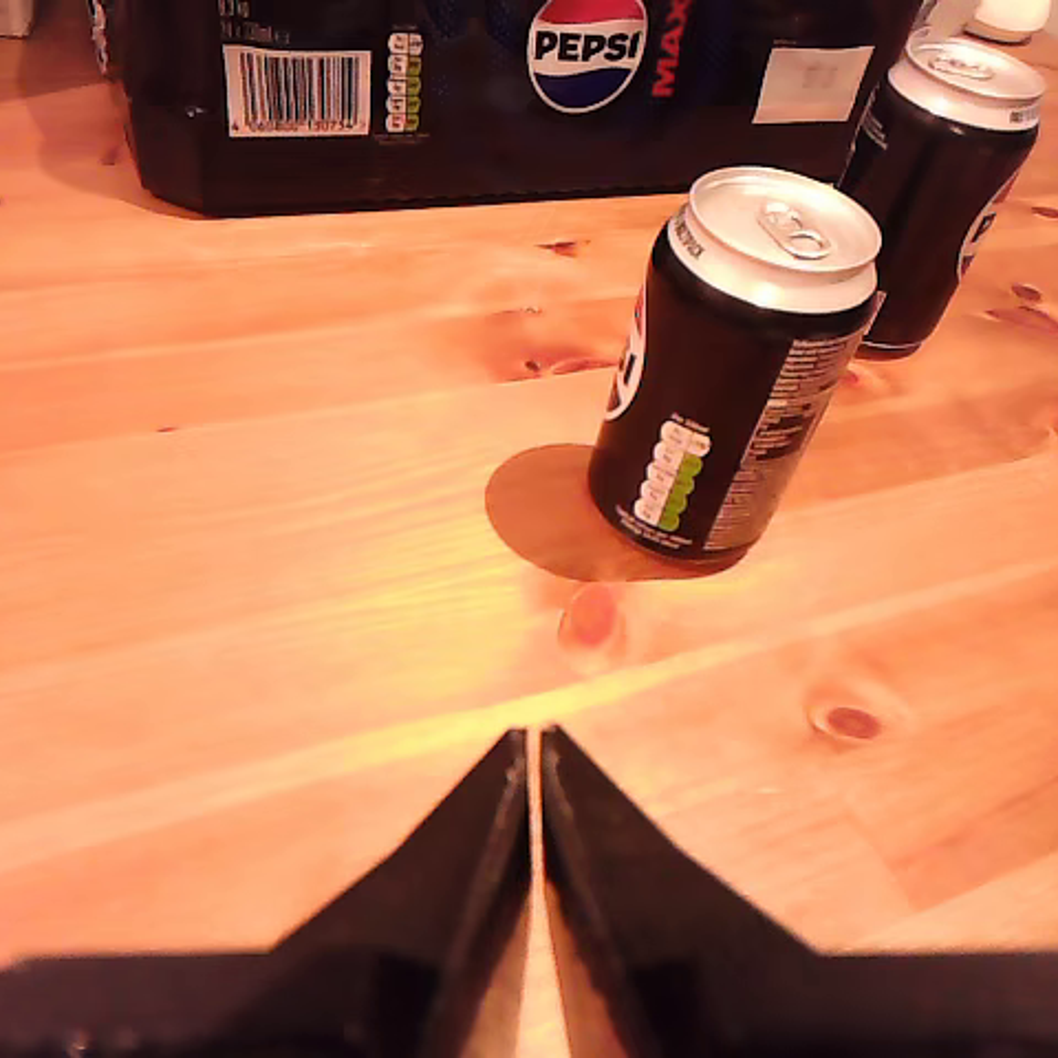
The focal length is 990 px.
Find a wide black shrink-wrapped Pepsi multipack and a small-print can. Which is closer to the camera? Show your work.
Wide black shrink-wrapped Pepsi multipack: at (267, 104), depth ≈ 41.2 cm
Small-print can: at (752, 318), depth ≈ 26.4 cm
Comparison: 26.4 < 41.2
Closer to the camera: small-print can
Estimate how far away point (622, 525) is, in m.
0.335
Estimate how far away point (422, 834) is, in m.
0.101
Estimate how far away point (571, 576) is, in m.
0.327
